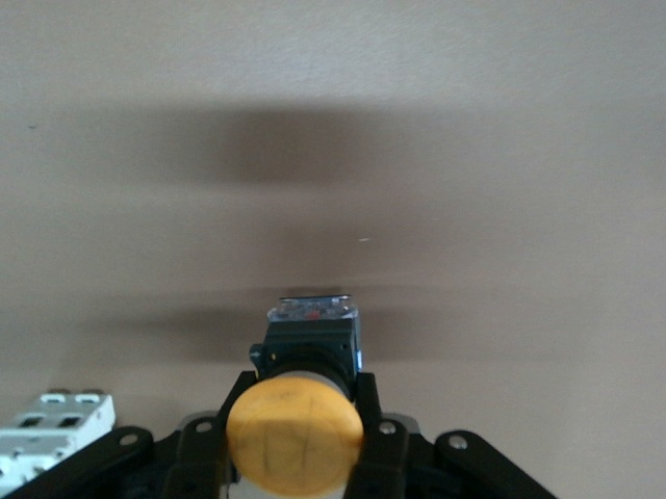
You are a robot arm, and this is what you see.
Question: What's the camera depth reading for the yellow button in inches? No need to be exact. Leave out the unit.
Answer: 4

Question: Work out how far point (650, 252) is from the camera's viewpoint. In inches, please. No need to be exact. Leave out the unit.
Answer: 8

